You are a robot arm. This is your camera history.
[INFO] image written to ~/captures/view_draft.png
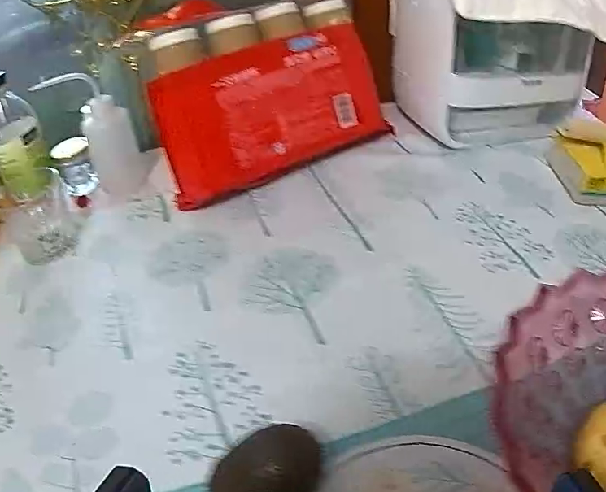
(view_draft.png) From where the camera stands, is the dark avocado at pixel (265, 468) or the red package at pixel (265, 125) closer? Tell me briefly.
I'd say the dark avocado.
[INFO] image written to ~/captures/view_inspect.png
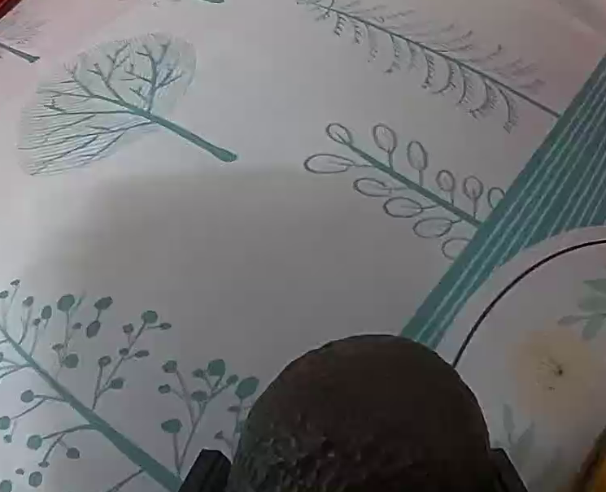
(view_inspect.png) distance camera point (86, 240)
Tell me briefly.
17 centimeters from the camera.
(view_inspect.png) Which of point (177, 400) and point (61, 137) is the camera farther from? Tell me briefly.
Point (61, 137) is further away.
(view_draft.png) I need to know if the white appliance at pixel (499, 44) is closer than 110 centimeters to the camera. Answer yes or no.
Yes
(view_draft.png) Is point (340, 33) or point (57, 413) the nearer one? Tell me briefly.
Point (57, 413) is the nearer one.
